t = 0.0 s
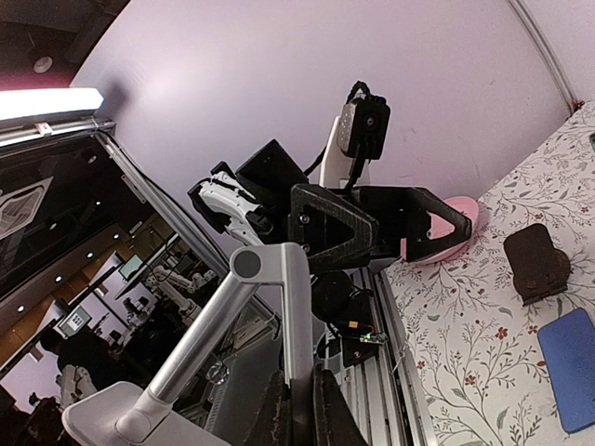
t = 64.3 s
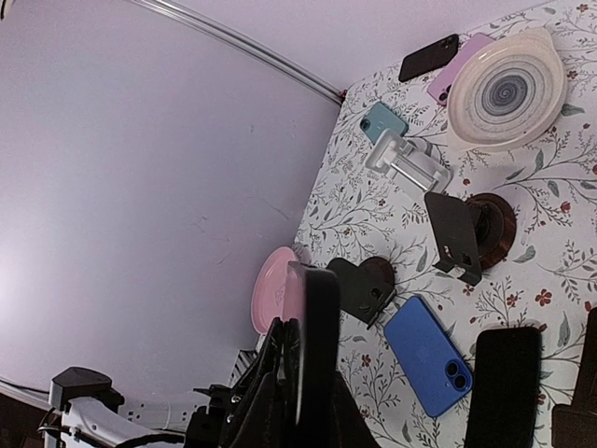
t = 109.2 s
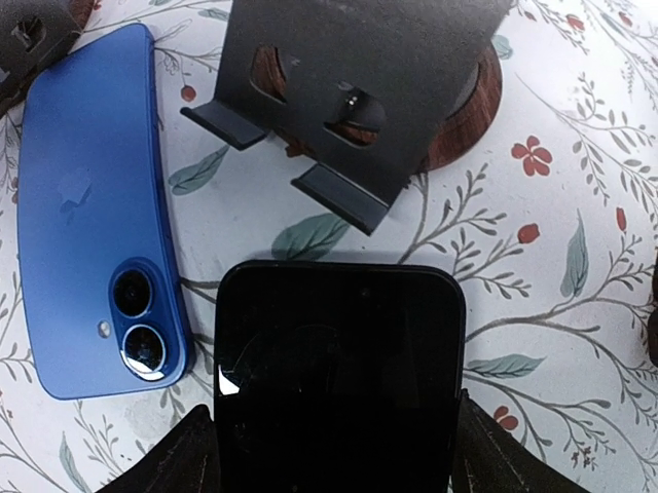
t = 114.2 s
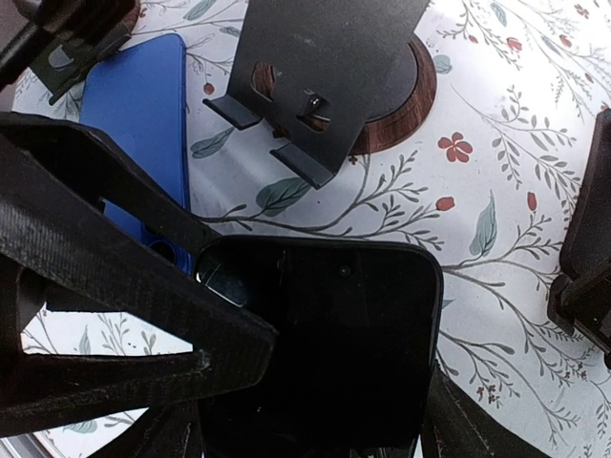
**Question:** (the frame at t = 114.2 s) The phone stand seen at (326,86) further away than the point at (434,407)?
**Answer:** yes

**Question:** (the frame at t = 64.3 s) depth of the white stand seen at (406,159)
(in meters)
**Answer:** 0.414 m

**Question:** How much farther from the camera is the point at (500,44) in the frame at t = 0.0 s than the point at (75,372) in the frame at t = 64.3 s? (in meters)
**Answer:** 0.292 m

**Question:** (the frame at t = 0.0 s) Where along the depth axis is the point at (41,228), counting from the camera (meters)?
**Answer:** 3.298 m

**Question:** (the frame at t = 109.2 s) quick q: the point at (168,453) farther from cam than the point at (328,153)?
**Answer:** no

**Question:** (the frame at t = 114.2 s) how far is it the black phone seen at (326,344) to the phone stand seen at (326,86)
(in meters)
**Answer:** 0.090 m

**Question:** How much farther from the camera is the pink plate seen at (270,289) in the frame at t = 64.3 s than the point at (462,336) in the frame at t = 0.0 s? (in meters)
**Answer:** 0.333 m

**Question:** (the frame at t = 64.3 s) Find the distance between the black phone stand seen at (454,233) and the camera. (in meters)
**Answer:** 0.307 m

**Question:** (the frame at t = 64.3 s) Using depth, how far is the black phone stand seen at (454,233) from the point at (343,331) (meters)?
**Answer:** 0.251 m

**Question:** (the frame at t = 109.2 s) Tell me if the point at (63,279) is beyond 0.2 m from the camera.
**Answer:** no

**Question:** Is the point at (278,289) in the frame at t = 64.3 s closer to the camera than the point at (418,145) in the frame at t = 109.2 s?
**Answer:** no

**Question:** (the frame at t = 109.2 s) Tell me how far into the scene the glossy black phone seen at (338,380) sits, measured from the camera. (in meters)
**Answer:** 0.092 m

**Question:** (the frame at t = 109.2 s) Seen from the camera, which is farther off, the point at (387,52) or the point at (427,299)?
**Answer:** the point at (427,299)

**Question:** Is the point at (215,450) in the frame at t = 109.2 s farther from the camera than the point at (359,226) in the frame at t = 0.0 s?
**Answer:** no

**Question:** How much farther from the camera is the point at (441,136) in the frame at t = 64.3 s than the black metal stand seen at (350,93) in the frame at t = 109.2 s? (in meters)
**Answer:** 0.352 m

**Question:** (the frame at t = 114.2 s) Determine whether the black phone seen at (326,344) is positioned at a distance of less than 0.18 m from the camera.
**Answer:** yes

